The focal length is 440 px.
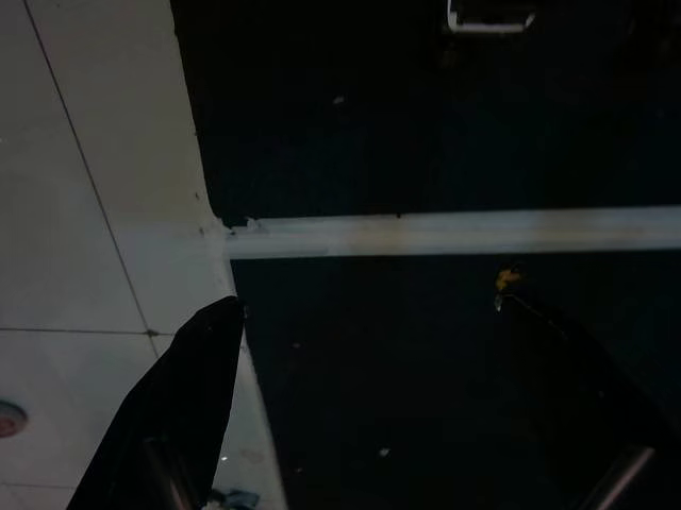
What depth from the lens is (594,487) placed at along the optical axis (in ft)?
0.245

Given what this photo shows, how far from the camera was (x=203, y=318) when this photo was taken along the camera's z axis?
9.4cm

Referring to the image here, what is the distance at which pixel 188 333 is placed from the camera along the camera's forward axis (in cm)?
8.9

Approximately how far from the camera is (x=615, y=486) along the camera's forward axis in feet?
0.228

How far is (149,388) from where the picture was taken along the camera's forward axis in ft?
0.242
